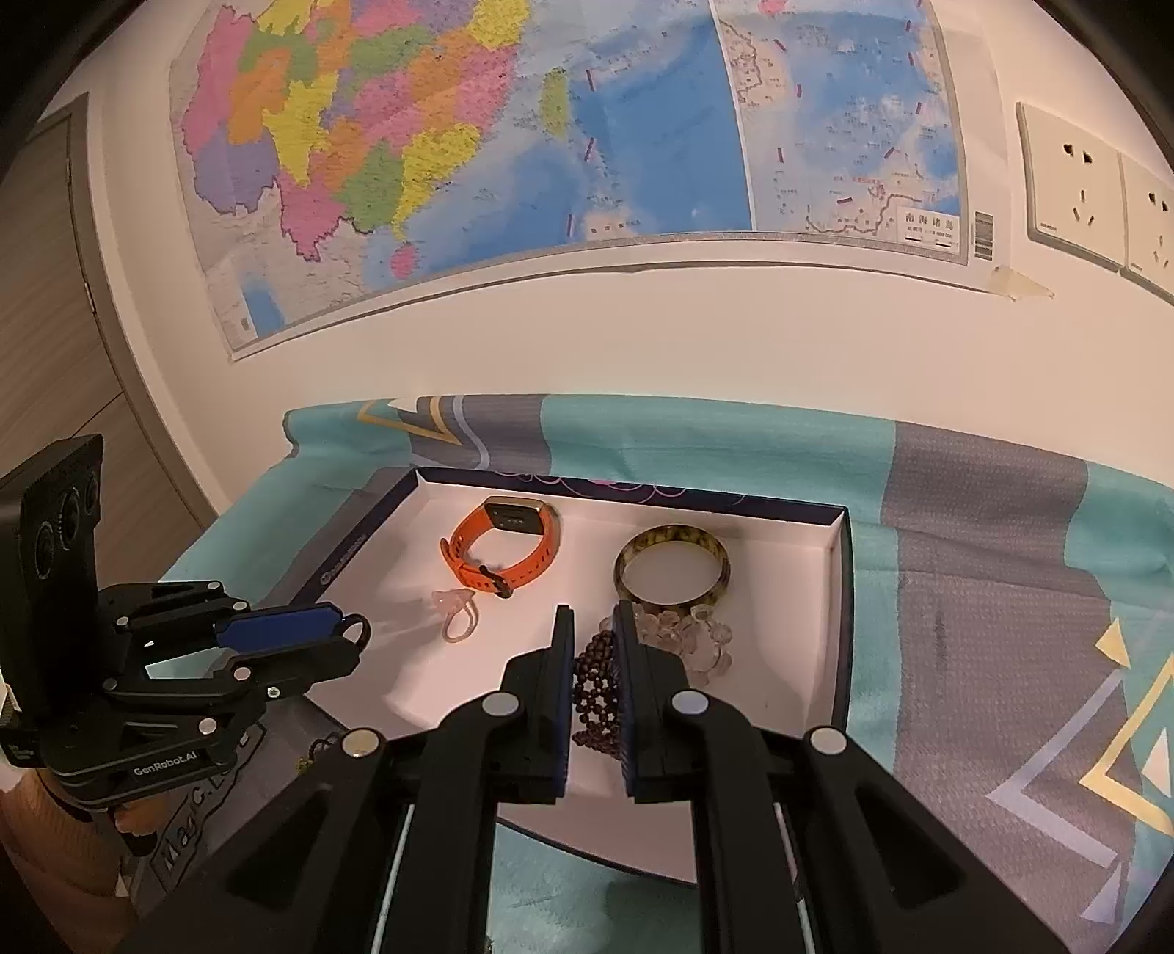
### is a 9 cm opening between the fingers too small for the orange watch? Return JSON.
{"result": false}

### Image-space vertical direction needed to move the orange watch onto the map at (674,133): up or down? Return JSON.
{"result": "up"}

